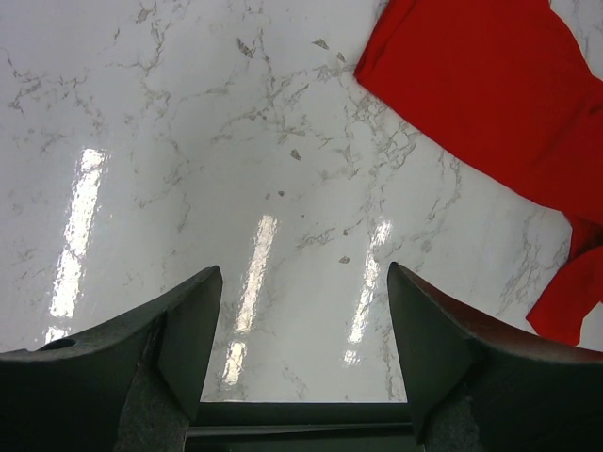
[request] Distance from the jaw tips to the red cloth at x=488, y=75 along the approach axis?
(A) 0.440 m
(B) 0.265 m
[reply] (B)
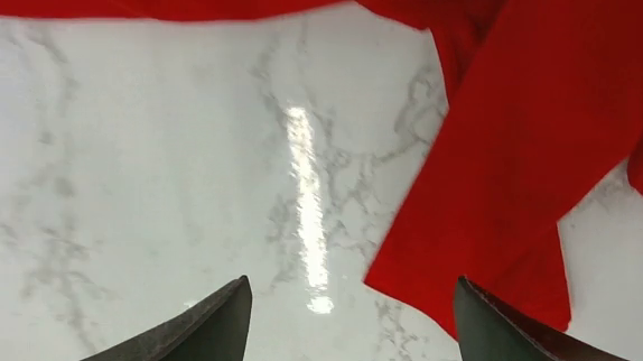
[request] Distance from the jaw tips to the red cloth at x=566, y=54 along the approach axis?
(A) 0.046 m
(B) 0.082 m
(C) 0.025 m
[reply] (B)
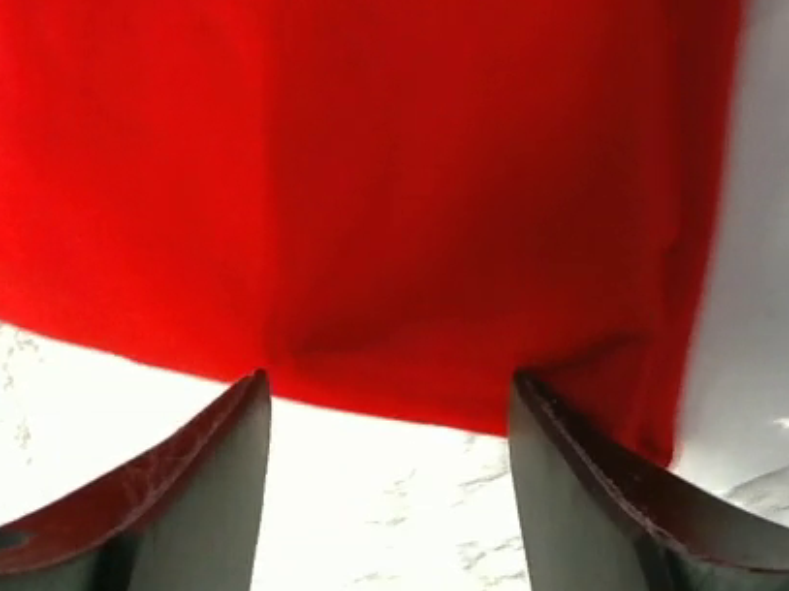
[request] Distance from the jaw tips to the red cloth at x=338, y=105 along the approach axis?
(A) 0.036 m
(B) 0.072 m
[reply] (A)
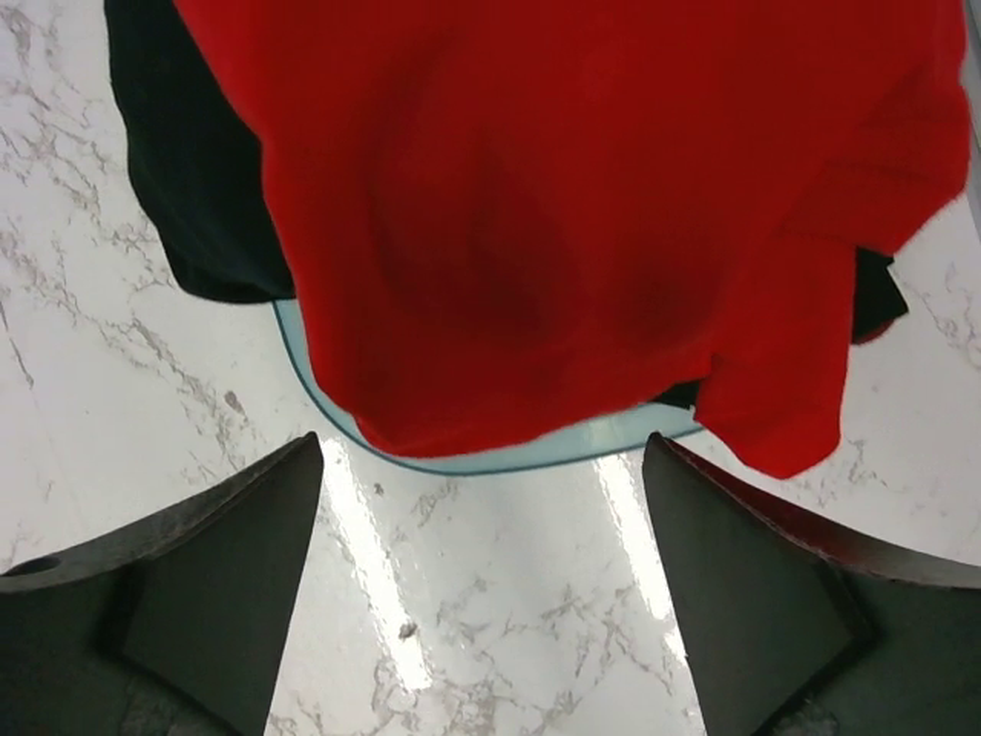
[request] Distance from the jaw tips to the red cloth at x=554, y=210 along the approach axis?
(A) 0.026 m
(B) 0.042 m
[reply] (A)
